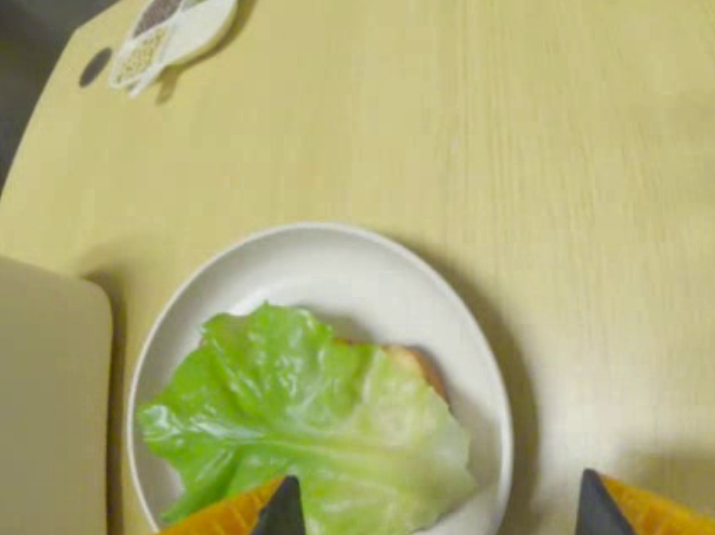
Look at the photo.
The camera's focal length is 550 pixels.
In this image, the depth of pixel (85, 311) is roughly 33.6 centimetres.
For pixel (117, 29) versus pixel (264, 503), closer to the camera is pixel (264, 503).
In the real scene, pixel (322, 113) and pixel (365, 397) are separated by 20.0 centimetres, point to point.
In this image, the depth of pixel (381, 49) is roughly 32.5 centimetres.
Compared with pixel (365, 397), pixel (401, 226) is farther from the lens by 4.6 centimetres.
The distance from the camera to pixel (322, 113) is 32.7 centimetres.
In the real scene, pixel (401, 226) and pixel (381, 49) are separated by 14.6 centimetres, point to point.
